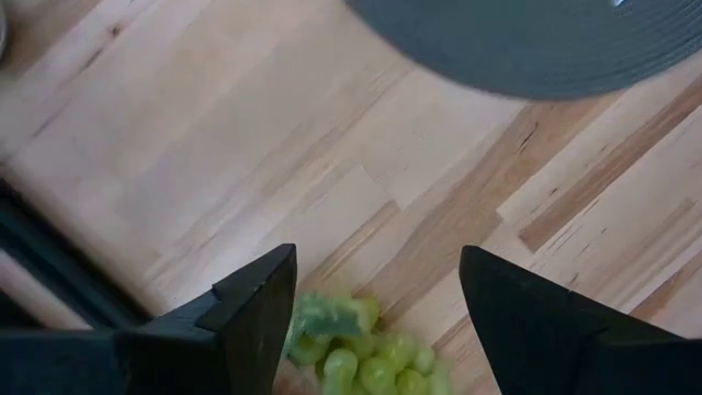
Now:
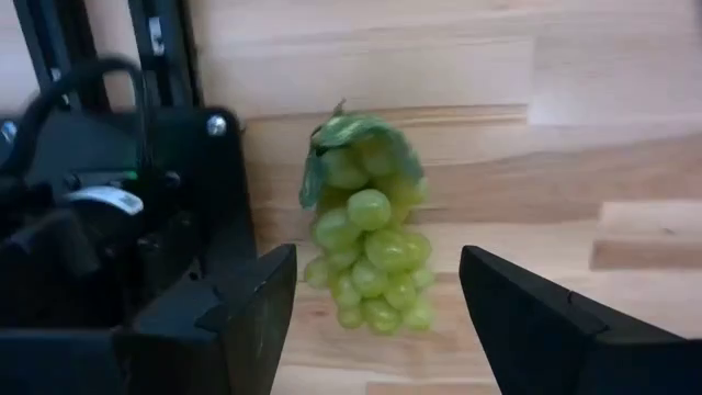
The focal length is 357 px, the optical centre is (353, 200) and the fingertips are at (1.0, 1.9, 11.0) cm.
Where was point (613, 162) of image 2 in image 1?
[476, 184]
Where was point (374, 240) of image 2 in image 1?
[364, 376]
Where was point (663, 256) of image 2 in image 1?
[564, 207]
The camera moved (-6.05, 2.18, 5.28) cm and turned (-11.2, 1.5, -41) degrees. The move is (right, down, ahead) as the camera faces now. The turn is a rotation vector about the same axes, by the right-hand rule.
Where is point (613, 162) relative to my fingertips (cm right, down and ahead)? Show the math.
Match in image 1: (476, 184)
Lens distortion: small
Without the rotation = (476, 184) rotated by (11.2, -1.5, 41) degrees = (471, 201)
Disparity in x = 471 - 613 = -142 px
Pixels from centre = 471 - 353 = 118 px
Depth = (focal length · move right - pixels from centre · move ahead) / disparity = (357 · (-6.05) - 118 · 5.28) / (-142) = (-2159.85 - 623.04) / (-142) = -2782.89 / (-142) = 19.6 cm
Right of the camera ≈ 14.5 cm
Down from the camera ≈ -2.1 cm
From the fingertips = (right, down, depth) - fingertips = (14.5, -2.1, 19.6) - (1.0, 1.9, 11.0) = (13.5, -4.0, 8.6) cm
Between the fingers? no
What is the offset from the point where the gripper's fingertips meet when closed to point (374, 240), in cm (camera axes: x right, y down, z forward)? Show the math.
Match in image 1: (364, 376)
Lens distortion: small
Without the rotation = (364, 376) rotated by (11.2, -1.5, 41) degrees = (267, 266)
Disparity in x = 267 - 374 = -107 px
Pixels from centre = 267 - 353 = -86 px
Depth = (focal length · move right - pixels from centre · move ahead) / disparity = (357 · (-6.05) - (-86) · 5.28) / (-107) = (-2159.85 - (-454.08)) / (-107) = -1705.77 / (-107) = 15.9 cm
Right of the camera = (x - centre x) · depth / focal length = (374 - 353) · 15.9 / 357 = 0.9 cm
Down from the camera = (y - centre y) · depth / focal length = (240 - 200) · 15.9 / 357 = 1.8 cm
From the fingertips = (right, down, depth) - fingertips = (0.9, 1.8, 15.9) - (1.0, 1.9, 11.0) = (-0.1, -0.1, 4.9) cm
Between the fingers? no
